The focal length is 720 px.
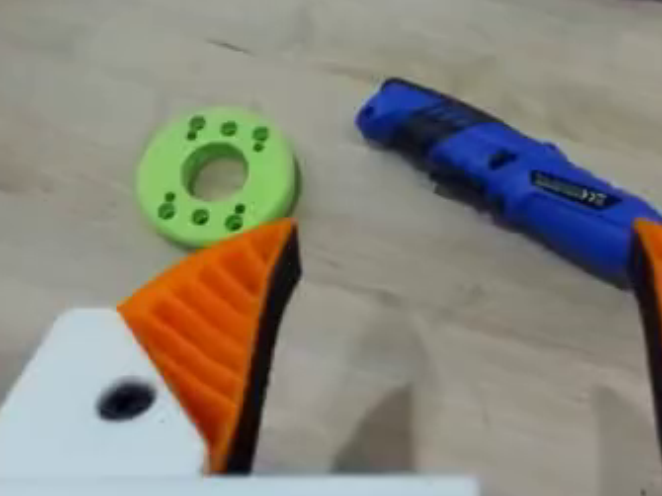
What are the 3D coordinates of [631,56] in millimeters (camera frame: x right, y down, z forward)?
(200, -128, 455)

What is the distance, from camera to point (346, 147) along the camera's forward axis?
18.43 inches

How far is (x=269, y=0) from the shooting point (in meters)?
0.49

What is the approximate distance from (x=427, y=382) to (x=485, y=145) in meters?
0.15

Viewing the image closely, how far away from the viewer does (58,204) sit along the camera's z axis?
48.4 centimetres

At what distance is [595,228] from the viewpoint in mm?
390

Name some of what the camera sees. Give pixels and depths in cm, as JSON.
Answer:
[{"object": "screwdriver", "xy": [512, 180], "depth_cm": 39.9}]

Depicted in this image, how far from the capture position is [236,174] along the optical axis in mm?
473

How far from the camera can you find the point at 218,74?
0.48 meters

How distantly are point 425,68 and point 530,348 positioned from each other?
0.19 m

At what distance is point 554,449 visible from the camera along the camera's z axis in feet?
1.41

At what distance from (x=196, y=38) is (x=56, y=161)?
4.65 inches

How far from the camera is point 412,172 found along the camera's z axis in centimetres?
46.1

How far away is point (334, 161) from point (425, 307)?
0.11 meters

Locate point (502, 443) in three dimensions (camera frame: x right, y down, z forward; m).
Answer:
(0.103, 0.118, 0.433)
